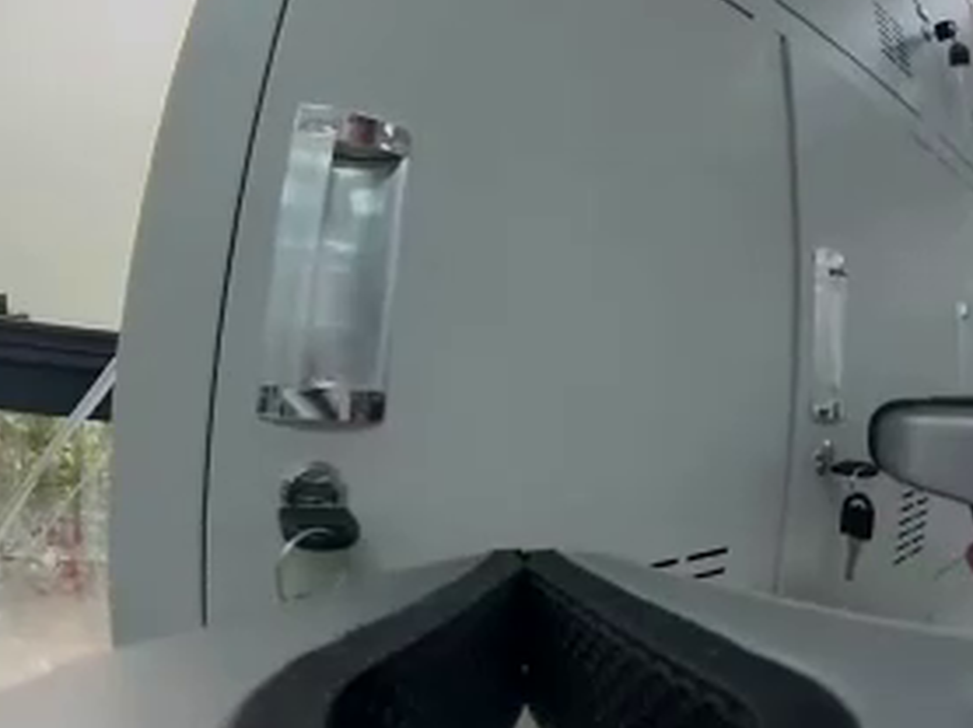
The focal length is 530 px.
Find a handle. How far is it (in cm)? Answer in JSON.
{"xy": [334, 264], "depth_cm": 17.2}
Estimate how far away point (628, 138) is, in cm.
23.9
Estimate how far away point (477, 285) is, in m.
0.197
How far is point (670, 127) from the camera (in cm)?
25.3
